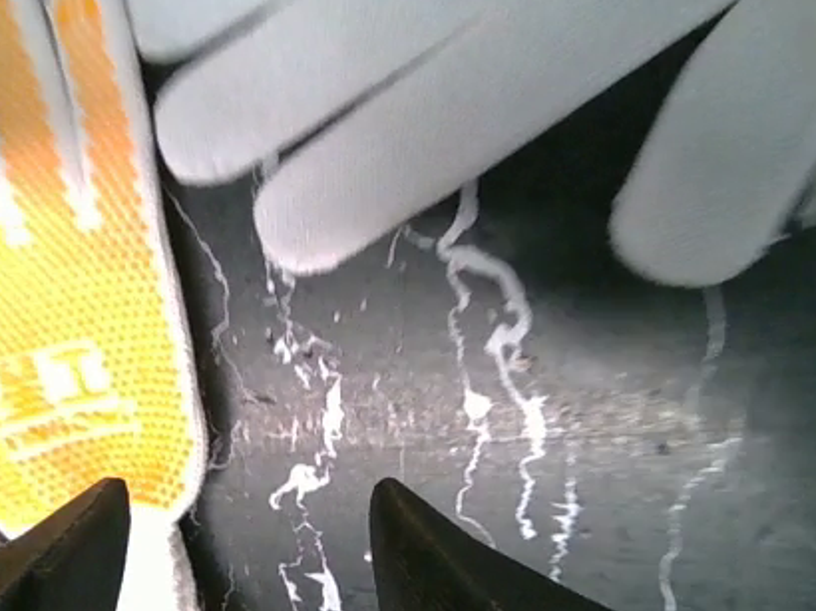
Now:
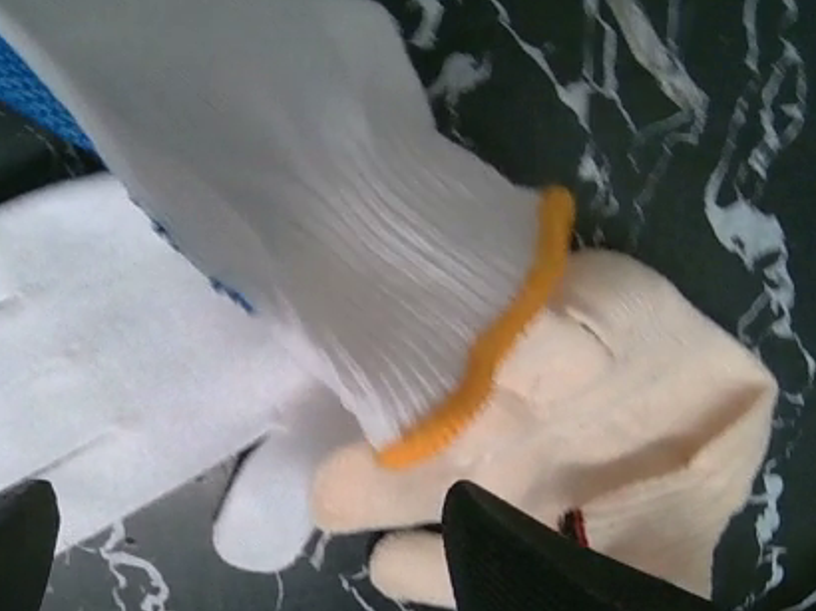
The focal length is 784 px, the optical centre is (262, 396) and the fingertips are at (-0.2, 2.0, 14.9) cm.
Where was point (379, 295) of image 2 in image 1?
out of view
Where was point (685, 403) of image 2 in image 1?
out of view
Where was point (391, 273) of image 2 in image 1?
out of view
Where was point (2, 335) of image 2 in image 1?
out of view
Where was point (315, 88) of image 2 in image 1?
out of view
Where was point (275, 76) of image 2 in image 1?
out of view
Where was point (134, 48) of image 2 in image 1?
out of view
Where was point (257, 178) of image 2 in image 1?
out of view
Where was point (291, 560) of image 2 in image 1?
[757, 251]
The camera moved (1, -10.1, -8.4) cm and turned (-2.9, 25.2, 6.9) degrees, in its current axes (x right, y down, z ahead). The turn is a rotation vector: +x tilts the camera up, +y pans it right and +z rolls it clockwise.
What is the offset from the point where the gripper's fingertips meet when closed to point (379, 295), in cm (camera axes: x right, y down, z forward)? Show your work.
In image 1: out of view, so can't triangulate
Estimated depth ≈ 16.8 cm
Right of the camera = (x - centre x) × depth / focal length = (379 - 262) × 16.8 / 784 = 2.5 cm
Down from the camera = (y - centre y) × depth / focal length = (295 - 396) × 16.8 / 784 = -2.2 cm
Offset = (right, down, depth) - fingertips = (2.5, -2.2, 16.8) - (-0.2, 2.0, 14.9) = (2.7, -4.2, 1.9) cm
Would the fingertips close on that exact spot? no
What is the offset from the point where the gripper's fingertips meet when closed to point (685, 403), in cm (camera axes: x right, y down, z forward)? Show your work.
In image 1: out of view, so can't triangulate
Estimated depth ≈ 24.8 cm
Right of the camera = (x - centre x) × depth / focal length = (685 - 262) × 24.8 / 784 = 13.4 cm
Down from the camera = (y - centre y) × depth / focal length = (403 - 396) × 24.8 / 784 = 0.2 cm
Offset = (right, down, depth) - fingertips = (13.4, 0.2, 24.8) - (-0.2, 2.0, 14.9) = (13.6, -1.8, 9.9) cm
Would the fingertips close on that exact spot? no
